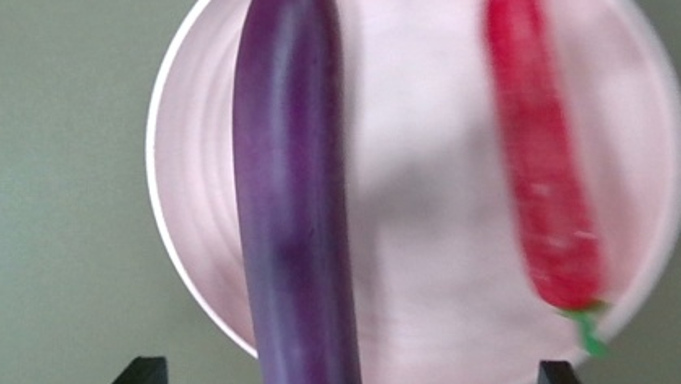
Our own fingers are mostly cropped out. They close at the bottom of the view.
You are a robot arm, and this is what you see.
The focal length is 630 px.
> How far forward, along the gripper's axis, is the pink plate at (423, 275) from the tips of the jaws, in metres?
About 0.107 metres.
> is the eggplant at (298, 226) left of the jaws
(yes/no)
Yes.
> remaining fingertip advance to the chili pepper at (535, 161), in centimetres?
About 6.9 centimetres.
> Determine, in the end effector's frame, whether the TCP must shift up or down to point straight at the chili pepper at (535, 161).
Up.
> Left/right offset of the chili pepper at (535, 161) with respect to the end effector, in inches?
Right 2.4 inches.
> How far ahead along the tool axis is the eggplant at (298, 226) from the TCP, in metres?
About 0.061 metres.
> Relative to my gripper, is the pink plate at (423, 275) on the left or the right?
Right.
